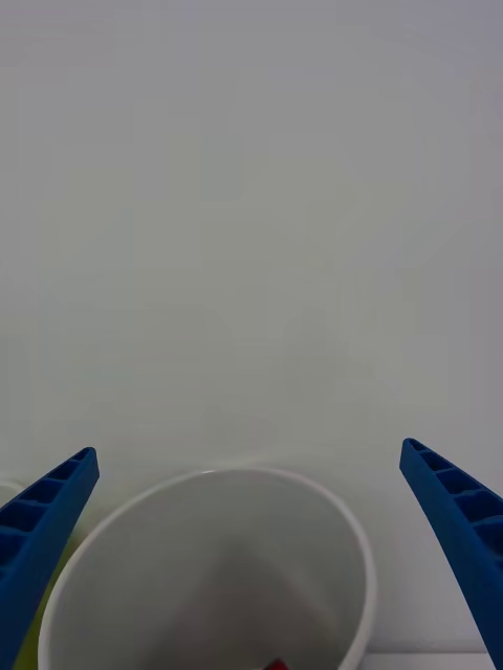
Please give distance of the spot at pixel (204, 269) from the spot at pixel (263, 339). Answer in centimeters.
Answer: 6.9 centimeters
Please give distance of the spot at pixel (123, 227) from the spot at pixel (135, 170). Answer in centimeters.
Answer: 4.1 centimeters
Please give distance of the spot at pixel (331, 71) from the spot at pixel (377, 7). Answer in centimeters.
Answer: 4.5 centimeters
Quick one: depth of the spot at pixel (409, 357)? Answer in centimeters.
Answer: 31.2 centimeters
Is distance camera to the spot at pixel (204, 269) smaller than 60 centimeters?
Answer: yes
